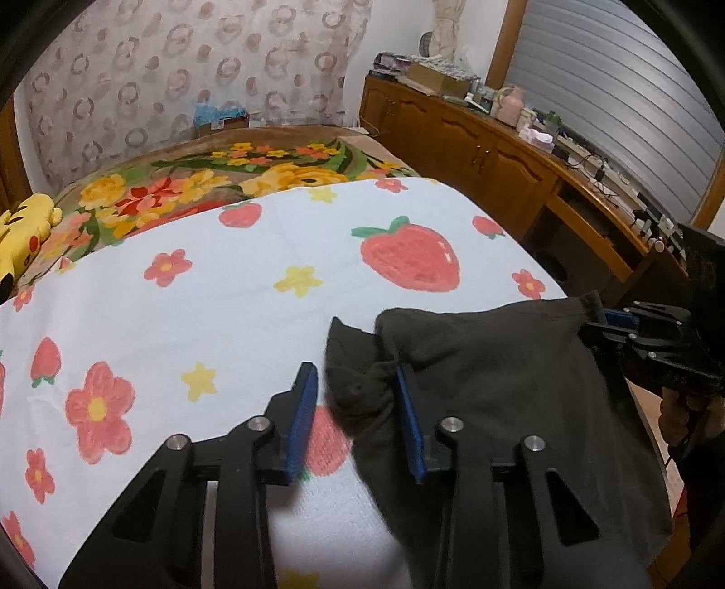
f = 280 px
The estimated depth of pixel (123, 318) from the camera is 119 millimetres.
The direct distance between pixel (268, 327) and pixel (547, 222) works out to 1264 millimetres.
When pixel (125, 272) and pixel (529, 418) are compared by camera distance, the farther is pixel (125, 272).
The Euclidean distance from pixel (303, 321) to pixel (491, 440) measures 103 millimetres.
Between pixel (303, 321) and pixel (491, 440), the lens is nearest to pixel (491, 440).
